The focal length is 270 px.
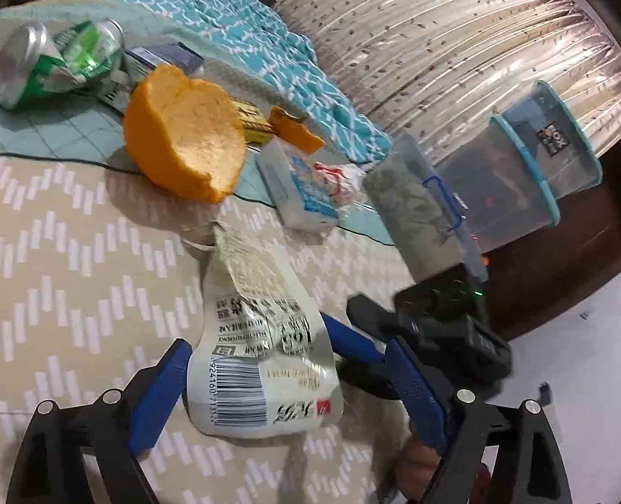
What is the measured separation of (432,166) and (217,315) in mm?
692

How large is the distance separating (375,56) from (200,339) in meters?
1.79

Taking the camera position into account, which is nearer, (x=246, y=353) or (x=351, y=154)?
(x=246, y=353)

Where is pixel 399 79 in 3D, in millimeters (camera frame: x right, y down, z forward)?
(530, -1003, 1246)

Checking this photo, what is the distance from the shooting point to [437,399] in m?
0.07

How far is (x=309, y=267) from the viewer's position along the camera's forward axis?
0.24m

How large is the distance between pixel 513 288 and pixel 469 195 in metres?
0.93

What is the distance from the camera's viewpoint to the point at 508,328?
1132 millimetres

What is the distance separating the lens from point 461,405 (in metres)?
0.06

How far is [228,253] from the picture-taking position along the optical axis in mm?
136

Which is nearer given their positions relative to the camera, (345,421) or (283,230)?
(345,421)

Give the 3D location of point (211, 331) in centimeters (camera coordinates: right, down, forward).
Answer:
(-4.9, 3.9, 12.1)

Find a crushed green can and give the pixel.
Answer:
(58, 61)

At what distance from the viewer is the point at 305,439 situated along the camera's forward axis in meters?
0.14

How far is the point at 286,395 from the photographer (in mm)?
107

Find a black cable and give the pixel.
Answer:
[36,157]

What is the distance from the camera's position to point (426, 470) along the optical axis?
5.03 inches

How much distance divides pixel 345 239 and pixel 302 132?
0.488 feet

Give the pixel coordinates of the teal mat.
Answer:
(37, 124)

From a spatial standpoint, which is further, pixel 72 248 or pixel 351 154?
pixel 351 154

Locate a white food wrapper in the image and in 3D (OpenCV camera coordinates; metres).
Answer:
(254, 363), at (-0.024, 0.049, 0.109)
